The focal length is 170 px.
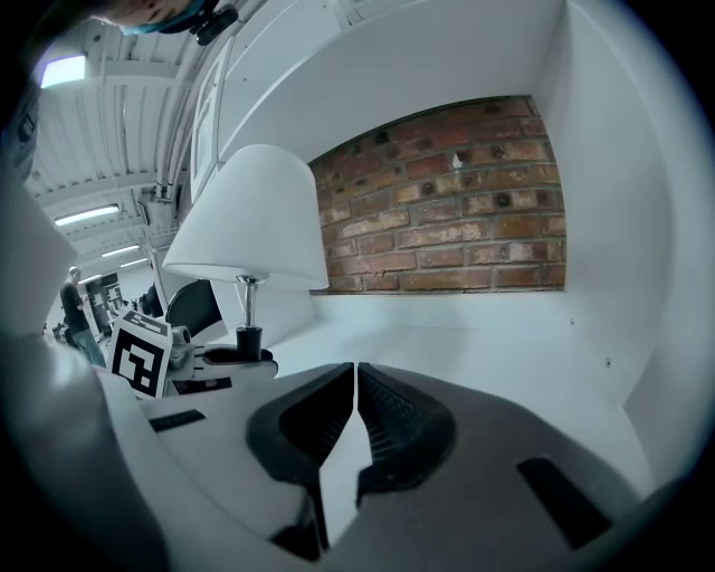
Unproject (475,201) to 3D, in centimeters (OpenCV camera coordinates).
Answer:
(26.7, -18.7, 31.9)

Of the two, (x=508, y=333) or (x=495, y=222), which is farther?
(x=495, y=222)

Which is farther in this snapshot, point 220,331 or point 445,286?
point 220,331

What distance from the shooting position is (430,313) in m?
0.374

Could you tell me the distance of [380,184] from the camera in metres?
0.417

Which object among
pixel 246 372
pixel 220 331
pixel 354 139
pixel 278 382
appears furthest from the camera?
pixel 220 331

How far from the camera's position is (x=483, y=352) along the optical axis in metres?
0.255

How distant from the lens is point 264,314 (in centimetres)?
41.2

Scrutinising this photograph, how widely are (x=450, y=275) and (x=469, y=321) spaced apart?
0.408 ft

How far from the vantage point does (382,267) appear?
48.7 centimetres

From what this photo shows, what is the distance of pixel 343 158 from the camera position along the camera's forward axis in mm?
442

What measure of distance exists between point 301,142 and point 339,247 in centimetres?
32.0

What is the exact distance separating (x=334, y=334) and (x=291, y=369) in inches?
5.86

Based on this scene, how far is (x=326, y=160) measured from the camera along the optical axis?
1.543 feet

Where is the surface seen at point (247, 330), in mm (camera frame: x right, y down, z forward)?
(-140, 59, 187)

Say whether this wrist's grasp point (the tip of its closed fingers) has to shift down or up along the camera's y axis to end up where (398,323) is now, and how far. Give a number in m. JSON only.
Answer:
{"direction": "down", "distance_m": 0.051}

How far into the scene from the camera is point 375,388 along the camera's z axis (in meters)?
0.082

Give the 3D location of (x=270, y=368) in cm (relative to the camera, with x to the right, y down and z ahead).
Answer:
(-10.9, 10.6, 18.4)

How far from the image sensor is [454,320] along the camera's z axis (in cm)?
34.8

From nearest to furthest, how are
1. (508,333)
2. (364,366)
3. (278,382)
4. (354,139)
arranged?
(278,382) < (364,366) < (508,333) < (354,139)

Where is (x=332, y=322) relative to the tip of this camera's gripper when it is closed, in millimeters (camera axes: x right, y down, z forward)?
(-74, 69, 406)

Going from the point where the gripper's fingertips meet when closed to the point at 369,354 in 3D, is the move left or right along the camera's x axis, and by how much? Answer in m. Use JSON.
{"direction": "right", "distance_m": 0.029}

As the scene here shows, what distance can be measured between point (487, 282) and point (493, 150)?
31.2cm

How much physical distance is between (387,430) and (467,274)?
40.9 centimetres

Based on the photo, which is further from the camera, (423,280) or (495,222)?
(423,280)

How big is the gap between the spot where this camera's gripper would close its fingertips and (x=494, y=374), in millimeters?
252

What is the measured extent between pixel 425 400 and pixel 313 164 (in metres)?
0.657
